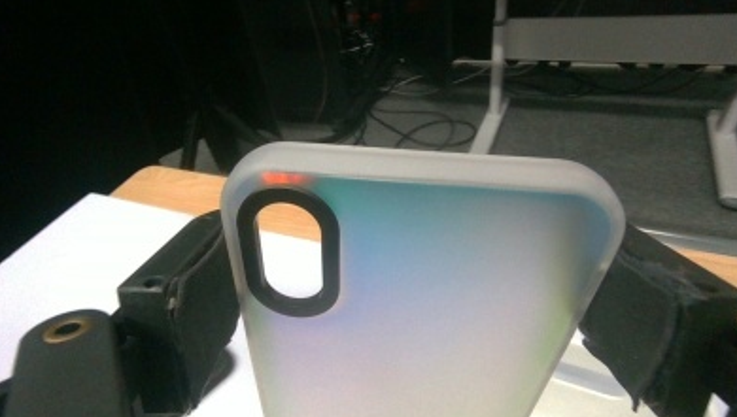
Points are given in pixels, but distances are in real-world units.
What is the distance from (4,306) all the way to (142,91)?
3.724 ft

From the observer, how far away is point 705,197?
49.88 inches

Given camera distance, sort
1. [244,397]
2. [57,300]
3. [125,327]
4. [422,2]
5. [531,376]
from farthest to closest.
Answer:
[422,2], [57,300], [244,397], [531,376], [125,327]

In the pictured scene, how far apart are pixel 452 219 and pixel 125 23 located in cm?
155.3

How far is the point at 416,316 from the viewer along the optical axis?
80 mm

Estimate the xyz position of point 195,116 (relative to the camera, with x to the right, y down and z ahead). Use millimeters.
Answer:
(-645, -346, 1516)

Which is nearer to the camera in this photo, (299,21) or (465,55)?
(299,21)

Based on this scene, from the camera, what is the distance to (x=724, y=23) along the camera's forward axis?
4.040 feet

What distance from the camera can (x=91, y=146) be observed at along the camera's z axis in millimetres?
1224

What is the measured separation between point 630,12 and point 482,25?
0.600m

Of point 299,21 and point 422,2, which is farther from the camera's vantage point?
point 422,2

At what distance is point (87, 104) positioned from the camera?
47.08 inches

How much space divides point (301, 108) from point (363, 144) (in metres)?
0.295

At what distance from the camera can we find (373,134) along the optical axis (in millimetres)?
1776

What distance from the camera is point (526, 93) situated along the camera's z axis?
71.56 inches

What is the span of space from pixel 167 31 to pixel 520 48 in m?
1.221

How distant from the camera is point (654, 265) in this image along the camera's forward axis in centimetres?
7.1

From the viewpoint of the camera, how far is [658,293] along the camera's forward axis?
0.223 feet

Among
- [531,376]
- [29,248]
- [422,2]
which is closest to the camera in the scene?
[531,376]

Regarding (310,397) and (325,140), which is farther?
(325,140)

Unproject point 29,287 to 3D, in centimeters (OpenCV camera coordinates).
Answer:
(-38.1, 8.9, 45.0)

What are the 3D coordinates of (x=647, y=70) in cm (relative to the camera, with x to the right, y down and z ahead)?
(123.0, -60.9, 182.6)

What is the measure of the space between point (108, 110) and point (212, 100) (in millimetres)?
361
